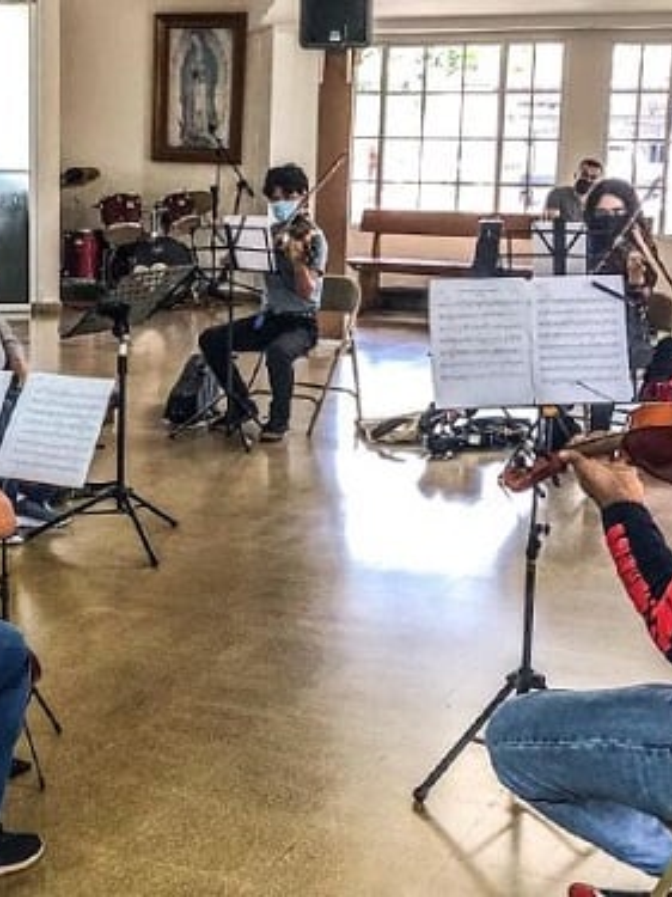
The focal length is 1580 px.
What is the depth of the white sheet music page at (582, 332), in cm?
357.8
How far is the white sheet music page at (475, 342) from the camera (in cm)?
355.3
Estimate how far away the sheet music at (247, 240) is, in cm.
705.9
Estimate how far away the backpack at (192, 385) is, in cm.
735.2
